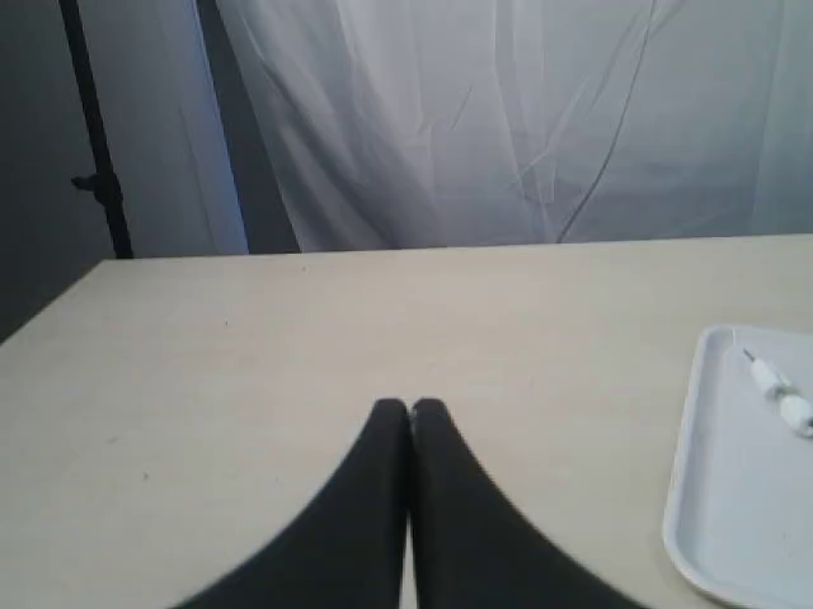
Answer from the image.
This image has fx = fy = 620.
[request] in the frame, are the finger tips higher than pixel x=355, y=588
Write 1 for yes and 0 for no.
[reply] 1.
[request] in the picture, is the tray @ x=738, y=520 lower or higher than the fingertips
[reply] Lower.
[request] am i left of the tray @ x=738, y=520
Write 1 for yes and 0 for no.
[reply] 1
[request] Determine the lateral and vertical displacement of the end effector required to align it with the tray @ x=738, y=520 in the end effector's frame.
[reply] 0.179 m to the right, then 0.172 m down.
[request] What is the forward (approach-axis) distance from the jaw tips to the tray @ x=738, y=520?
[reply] 0.172 m.
